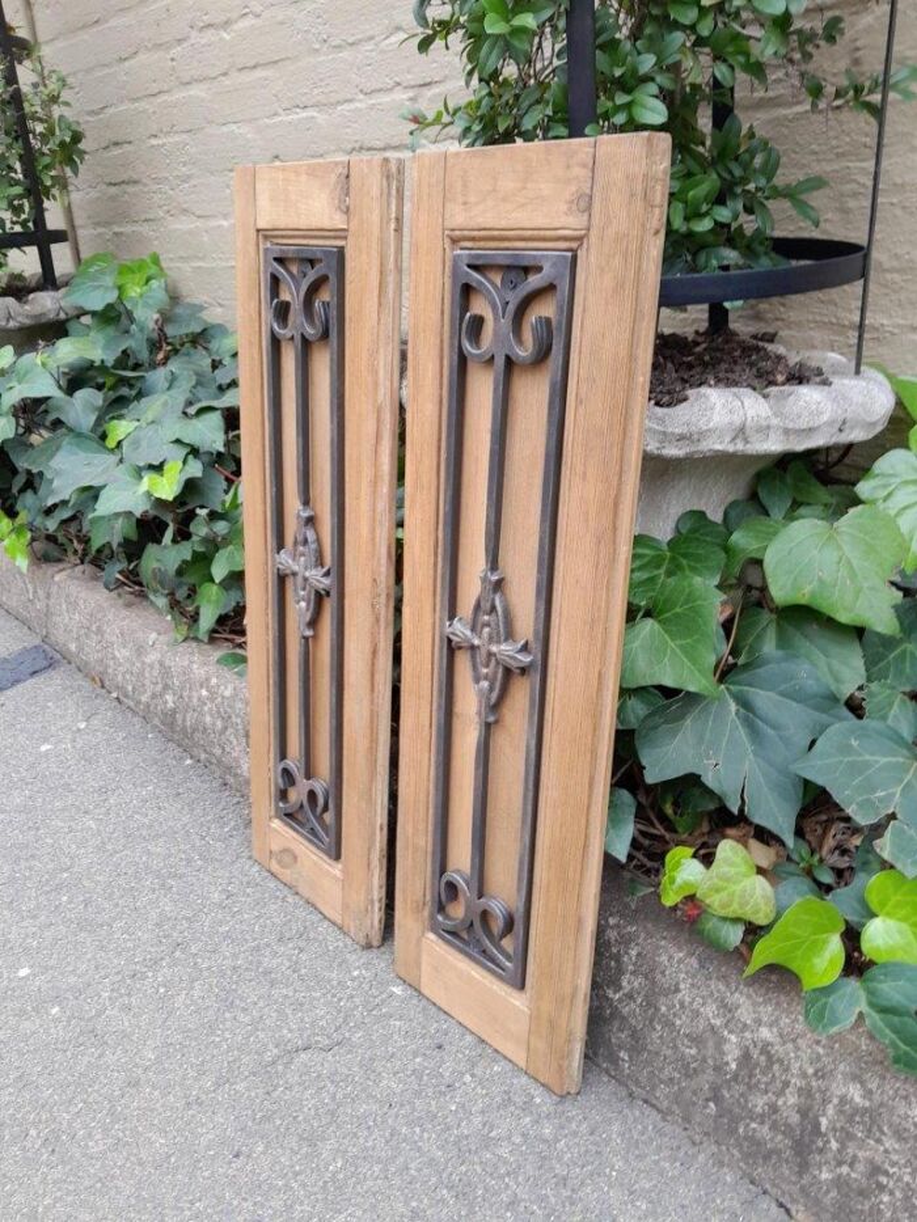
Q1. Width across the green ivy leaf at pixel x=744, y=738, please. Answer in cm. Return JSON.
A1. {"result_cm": 19}

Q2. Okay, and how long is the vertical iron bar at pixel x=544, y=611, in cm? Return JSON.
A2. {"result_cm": 63}

